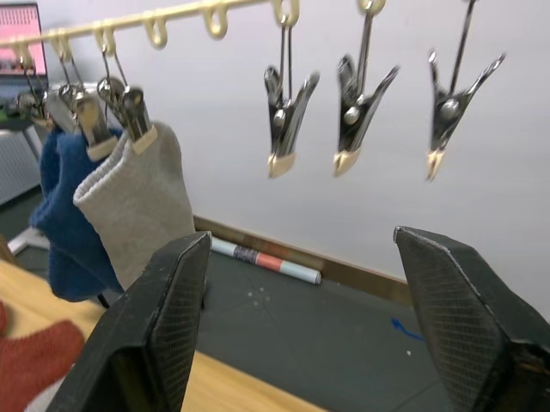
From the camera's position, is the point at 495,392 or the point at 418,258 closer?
the point at 495,392

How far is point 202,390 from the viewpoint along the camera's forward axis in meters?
0.282

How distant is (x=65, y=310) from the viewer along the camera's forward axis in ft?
1.093

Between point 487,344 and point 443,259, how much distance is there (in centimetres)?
2.0

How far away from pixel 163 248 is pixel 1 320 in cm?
33.8

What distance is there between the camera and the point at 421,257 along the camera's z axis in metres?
0.087

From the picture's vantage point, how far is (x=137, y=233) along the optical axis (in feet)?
0.846

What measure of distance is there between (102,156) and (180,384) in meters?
0.205

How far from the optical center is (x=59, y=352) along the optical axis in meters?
0.291

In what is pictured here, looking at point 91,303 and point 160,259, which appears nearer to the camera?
point 160,259

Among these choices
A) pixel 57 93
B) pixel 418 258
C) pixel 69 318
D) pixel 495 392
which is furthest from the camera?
pixel 69 318

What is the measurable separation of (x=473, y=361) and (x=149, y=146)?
229 millimetres

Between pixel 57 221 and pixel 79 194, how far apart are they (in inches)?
1.47

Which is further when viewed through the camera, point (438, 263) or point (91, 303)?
point (91, 303)

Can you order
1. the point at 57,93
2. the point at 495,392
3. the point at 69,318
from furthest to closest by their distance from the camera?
the point at 69,318 → the point at 57,93 → the point at 495,392

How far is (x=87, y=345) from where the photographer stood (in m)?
0.060

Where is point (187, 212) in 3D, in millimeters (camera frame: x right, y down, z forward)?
(-77, 7, 295)

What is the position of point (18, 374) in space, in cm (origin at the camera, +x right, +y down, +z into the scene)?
(-21.0, 13.9, 27.1)

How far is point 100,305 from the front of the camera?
1.117 ft

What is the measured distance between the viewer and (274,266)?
51.47 inches

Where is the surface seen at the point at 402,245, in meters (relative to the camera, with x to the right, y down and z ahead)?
(0.038, 0.013, 0.101)

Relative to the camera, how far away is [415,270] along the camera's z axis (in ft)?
0.299

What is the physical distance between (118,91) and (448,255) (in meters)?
0.204
